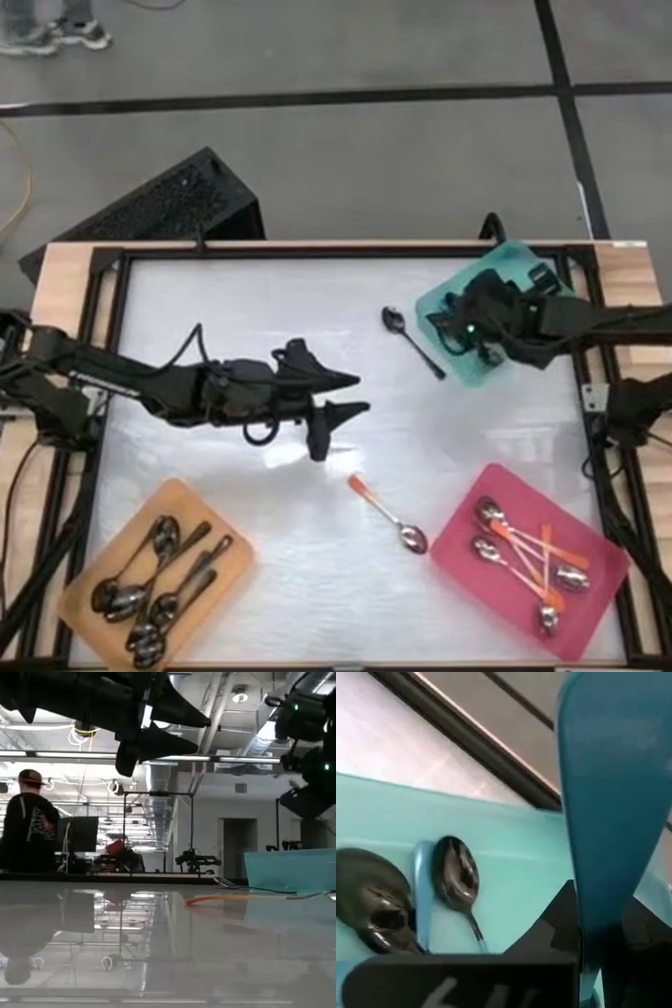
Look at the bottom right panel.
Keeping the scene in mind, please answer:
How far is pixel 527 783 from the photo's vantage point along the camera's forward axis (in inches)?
11.33

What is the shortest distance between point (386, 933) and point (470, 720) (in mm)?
203

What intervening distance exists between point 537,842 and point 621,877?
188 mm

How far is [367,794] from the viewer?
9.21 inches

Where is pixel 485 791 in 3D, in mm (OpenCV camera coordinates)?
(-15, -44, 277)

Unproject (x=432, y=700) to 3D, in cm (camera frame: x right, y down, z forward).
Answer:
(-6.2, -12.5, 28.3)

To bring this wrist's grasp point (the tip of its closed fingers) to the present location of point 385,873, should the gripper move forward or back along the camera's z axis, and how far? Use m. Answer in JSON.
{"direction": "forward", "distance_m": 0.087}

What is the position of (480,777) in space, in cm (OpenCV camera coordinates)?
(-1.9, -5.7, 28.2)

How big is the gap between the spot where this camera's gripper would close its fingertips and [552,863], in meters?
0.161

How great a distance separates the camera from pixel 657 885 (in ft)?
0.787

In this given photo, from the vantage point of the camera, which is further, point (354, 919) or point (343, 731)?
point (343, 731)

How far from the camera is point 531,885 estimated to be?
24.9cm

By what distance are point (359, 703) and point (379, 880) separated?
0.161 m

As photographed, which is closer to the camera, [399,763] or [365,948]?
[365,948]

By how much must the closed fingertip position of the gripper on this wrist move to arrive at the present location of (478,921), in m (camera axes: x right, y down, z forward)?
(-0.044, 0.039, 0.113)

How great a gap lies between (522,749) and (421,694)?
129.0 centimetres

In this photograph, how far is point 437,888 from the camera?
211 millimetres

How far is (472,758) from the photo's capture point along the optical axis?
0.941 feet

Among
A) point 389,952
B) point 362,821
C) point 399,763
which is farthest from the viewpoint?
point 399,763

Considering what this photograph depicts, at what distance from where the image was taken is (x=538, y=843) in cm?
24.9

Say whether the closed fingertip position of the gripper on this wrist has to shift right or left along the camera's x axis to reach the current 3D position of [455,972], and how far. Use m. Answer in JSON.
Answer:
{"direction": "left", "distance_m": 0.033}

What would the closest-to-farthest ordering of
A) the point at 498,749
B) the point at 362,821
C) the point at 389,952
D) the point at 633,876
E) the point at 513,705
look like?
1. the point at 633,876
2. the point at 389,952
3. the point at 362,821
4. the point at 498,749
5. the point at 513,705

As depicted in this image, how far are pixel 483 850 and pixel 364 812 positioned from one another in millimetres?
87

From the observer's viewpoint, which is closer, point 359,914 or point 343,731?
point 359,914

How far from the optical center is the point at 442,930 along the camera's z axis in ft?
0.676

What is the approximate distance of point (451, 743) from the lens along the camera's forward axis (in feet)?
0.935
